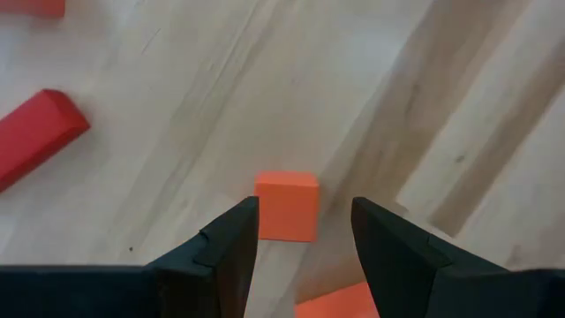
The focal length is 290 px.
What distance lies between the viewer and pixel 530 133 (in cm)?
16.0

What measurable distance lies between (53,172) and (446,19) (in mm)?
234

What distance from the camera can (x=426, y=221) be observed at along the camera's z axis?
166mm

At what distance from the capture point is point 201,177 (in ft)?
0.534

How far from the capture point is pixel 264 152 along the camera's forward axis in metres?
0.161

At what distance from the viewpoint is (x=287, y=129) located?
159 millimetres

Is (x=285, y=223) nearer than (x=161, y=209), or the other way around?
(x=285, y=223)

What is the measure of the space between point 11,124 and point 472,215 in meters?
0.255

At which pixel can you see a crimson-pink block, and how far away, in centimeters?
(35, 132), 14.4 centimeters

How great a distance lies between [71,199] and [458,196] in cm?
22.5

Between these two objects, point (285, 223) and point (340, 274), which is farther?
point (340, 274)

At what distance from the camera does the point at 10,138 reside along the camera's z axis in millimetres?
144

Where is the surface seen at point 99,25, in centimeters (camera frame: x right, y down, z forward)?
(-9.9, -7.3, 15.2)

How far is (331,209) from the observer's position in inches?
6.51

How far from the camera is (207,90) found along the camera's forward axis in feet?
0.513

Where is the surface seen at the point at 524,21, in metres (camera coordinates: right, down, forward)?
(0.128, -0.075, 0.151)

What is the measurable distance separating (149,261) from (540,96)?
9.55 inches

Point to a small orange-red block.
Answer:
(287, 206)

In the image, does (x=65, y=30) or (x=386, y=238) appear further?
(x=65, y=30)
